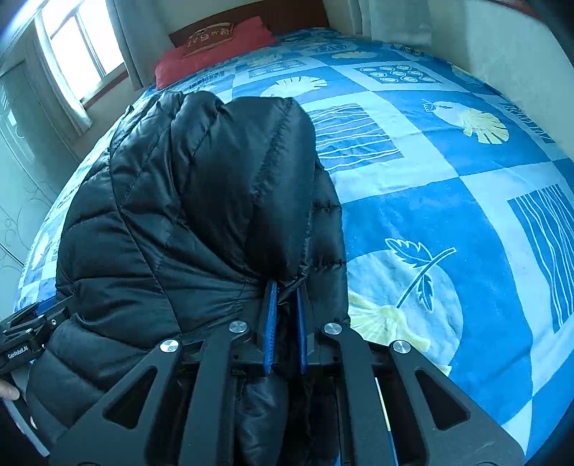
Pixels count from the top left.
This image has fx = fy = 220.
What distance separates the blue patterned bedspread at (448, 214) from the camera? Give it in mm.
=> 148 millimeters
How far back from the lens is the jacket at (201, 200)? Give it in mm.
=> 129 millimeters
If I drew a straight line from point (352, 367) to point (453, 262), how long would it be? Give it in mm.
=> 126 millimeters
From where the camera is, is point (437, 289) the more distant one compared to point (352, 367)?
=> yep
